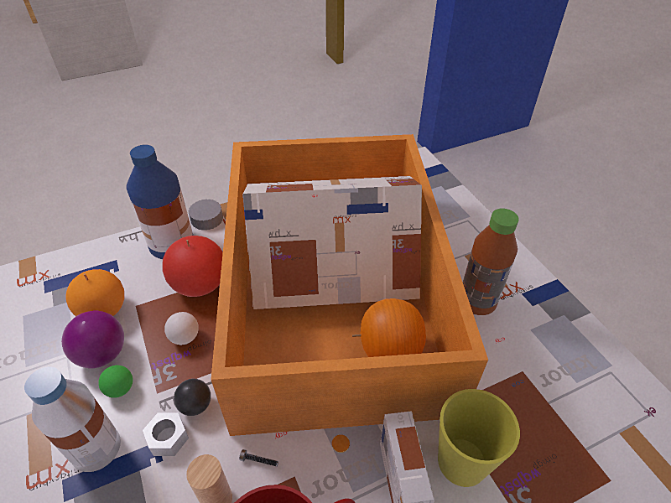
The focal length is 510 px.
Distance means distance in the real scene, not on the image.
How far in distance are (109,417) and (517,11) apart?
1692 mm

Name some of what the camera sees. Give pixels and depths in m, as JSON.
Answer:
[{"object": "bottle", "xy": [157, 201], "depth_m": 0.661}, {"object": "ball", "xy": [192, 396], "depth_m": 0.548}, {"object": "coin", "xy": [340, 443], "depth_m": 0.550}]

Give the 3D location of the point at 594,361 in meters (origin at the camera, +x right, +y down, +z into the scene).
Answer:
(0.314, 0.134, 0.623)

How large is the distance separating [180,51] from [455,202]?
2173 mm

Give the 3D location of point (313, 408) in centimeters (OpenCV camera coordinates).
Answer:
(-2.3, 16.2, 52.8)

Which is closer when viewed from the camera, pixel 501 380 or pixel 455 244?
pixel 501 380

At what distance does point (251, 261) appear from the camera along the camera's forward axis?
616mm

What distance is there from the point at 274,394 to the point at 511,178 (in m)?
1.577

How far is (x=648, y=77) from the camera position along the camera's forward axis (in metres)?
2.385

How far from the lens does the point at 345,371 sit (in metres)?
0.480

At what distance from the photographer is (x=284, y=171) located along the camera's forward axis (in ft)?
2.500

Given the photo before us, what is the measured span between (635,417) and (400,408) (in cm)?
26.9

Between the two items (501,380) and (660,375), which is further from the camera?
(660,375)

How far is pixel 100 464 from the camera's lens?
20.71 inches

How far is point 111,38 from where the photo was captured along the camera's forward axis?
7.564ft

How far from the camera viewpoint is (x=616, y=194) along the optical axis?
1801 millimetres

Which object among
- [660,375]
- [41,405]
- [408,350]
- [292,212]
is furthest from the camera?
[660,375]

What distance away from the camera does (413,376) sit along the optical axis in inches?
19.58
